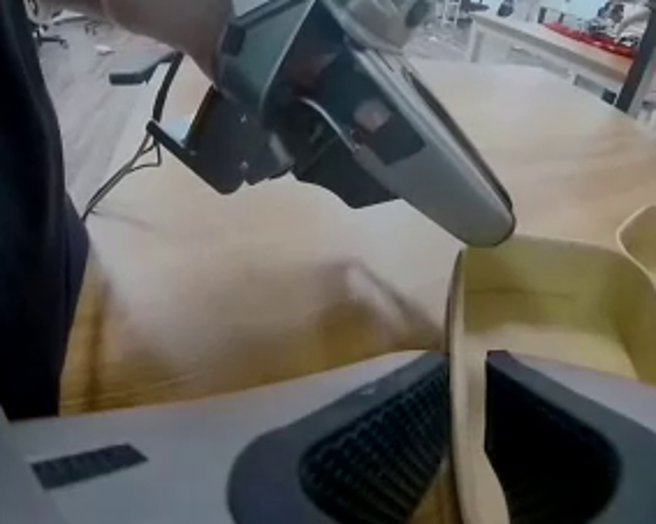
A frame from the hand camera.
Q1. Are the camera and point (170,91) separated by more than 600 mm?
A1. nope

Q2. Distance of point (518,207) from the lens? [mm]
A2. 277 mm

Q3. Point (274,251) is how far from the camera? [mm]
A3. 253 mm

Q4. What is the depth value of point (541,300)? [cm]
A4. 16.0 cm

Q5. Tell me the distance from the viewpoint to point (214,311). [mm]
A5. 221 mm

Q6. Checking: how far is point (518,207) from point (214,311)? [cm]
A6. 24.9 cm

